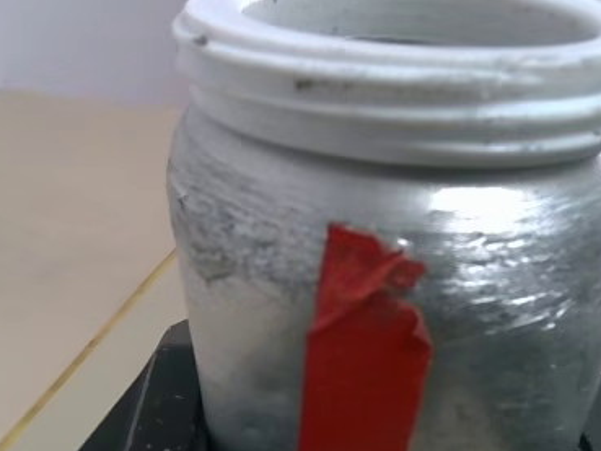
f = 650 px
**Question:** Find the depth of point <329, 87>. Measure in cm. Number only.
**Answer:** 5.2

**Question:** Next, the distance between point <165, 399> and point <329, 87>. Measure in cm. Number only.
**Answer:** 3.7

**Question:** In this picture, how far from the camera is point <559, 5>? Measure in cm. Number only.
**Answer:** 6.7

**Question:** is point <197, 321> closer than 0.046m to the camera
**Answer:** Nope

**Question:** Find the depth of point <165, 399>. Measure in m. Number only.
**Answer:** 0.067

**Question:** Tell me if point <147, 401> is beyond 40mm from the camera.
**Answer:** Yep

